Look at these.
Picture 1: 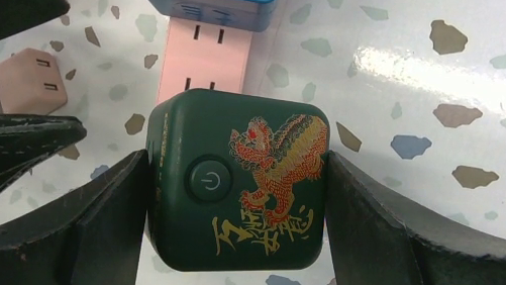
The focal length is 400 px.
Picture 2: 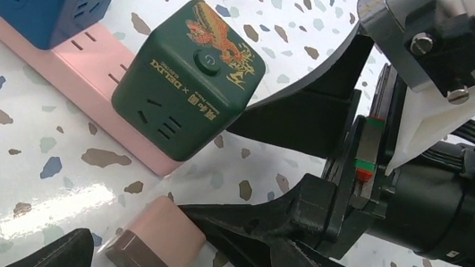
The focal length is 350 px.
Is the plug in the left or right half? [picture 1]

left

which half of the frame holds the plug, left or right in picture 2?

left

